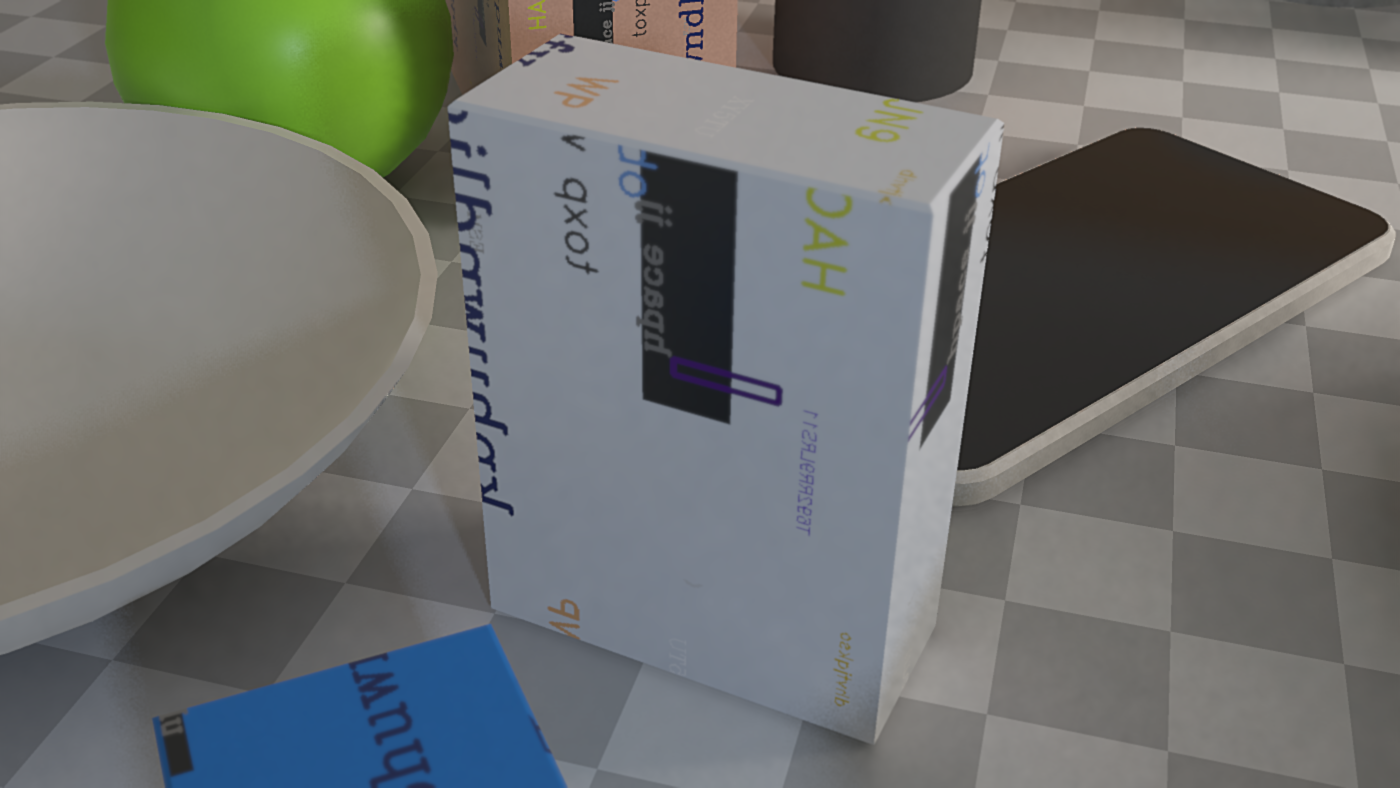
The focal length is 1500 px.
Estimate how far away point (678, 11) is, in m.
0.342
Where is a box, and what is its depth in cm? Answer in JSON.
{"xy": [721, 364], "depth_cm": 20.0}
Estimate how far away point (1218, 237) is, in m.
0.343
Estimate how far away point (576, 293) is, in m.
0.205
